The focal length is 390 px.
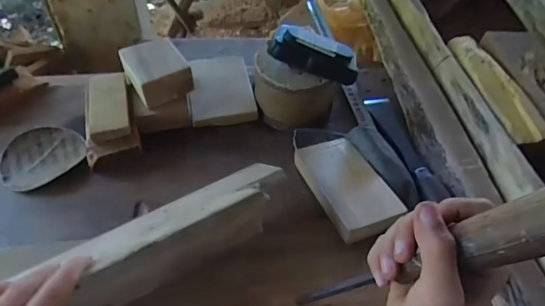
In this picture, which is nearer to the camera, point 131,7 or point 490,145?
point 490,145

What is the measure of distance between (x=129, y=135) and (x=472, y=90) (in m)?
0.432

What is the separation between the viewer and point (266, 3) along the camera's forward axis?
6.938 feet

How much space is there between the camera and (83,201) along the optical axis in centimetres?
42.7

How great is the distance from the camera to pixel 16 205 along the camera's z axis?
418 mm

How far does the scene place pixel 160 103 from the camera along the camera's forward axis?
0.471 meters

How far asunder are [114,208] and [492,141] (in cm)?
43.4

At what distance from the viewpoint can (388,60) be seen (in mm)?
592

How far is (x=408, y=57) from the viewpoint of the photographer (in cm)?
57.0

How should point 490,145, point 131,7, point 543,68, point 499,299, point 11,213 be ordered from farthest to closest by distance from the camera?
point 131,7 → point 543,68 → point 490,145 → point 11,213 → point 499,299

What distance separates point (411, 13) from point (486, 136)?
0.852ft

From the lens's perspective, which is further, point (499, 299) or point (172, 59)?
point (172, 59)

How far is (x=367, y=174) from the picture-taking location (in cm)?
42.5

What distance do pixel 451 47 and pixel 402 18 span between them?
10.2cm

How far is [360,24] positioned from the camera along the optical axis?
26.32 inches

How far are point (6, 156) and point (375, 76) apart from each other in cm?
49.5

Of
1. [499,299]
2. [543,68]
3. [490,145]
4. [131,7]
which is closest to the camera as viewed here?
[499,299]

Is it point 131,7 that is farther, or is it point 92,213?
point 131,7

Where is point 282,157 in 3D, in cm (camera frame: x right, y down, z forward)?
(1.2, 0.5, 47.6)

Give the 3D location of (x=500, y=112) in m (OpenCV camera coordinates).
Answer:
(0.281, -0.050, 0.484)

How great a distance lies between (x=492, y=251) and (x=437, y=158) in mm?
281

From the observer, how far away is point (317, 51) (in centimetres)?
44.9

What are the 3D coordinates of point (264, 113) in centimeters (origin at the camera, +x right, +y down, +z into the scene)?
(-1.0, -5.1, 50.0)
